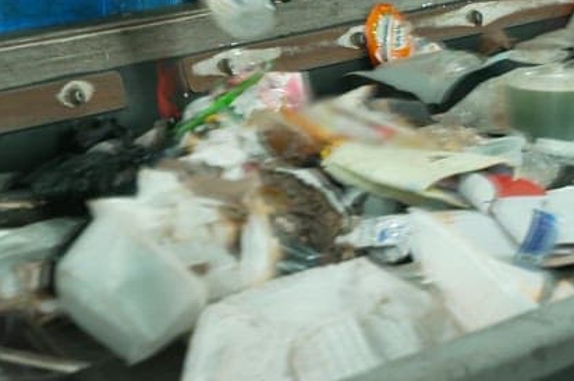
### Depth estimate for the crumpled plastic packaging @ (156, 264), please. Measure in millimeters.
approximately 1517 mm

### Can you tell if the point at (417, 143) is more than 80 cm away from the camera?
yep

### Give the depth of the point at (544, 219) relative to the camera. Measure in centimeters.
approximately 163.5 cm

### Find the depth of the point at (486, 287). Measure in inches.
approximately 60.9 in

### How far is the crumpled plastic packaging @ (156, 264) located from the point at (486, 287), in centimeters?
approximately 32.6 cm

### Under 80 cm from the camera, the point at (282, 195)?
nope

